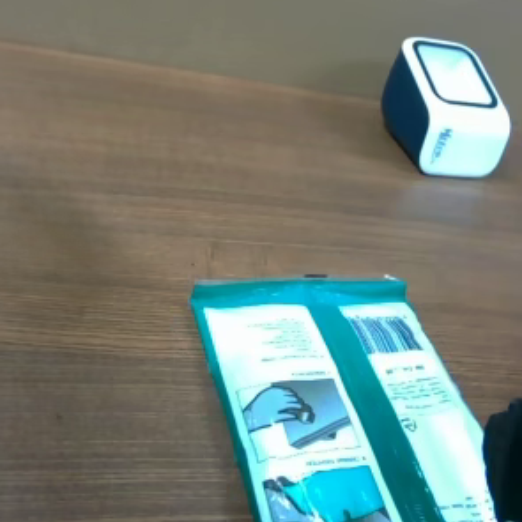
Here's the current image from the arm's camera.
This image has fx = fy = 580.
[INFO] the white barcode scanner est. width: 0.111 m
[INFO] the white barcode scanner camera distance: 0.505 m
